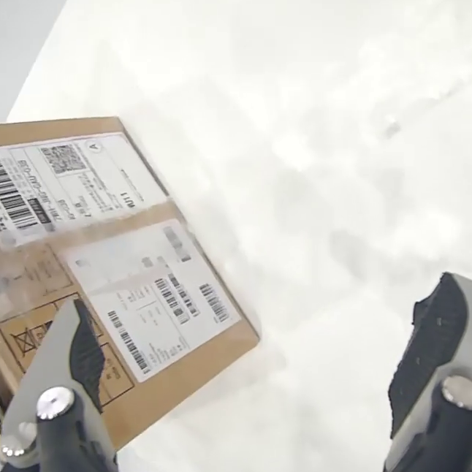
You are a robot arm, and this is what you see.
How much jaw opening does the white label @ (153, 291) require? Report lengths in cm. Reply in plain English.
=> 9.0 cm wide.
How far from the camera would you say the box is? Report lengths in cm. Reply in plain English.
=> I'd estimate 21.3 cm.
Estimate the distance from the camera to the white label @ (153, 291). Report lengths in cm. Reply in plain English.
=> About 24.8 cm from the camera.
